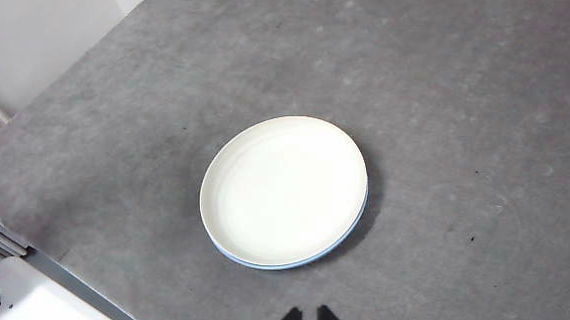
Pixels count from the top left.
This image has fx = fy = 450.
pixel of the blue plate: [349, 226]
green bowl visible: No
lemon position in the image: Not found
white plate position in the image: [282, 188]
